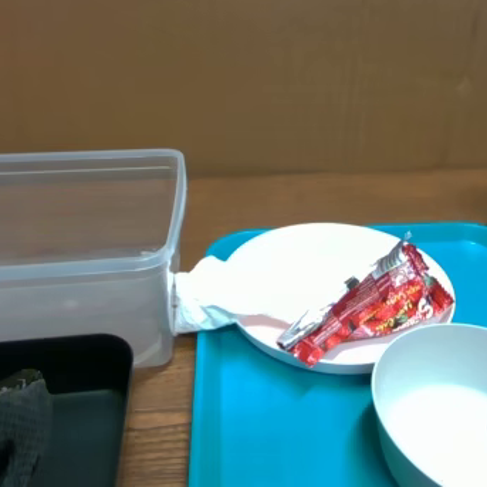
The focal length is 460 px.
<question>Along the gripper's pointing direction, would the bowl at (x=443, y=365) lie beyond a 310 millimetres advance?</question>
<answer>No</answer>
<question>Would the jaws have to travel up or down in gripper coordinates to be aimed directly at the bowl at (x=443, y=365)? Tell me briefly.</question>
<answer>The gripper should go down.</answer>
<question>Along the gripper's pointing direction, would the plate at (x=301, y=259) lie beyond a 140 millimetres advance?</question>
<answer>Yes</answer>
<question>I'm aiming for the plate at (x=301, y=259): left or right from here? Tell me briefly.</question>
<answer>It's right for the plate at (x=301, y=259).</answer>
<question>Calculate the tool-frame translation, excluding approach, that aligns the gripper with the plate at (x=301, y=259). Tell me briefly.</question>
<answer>Move the gripper 25 millimetres right and 137 millimetres down.</answer>
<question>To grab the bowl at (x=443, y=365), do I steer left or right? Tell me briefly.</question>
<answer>Should be right.</answer>
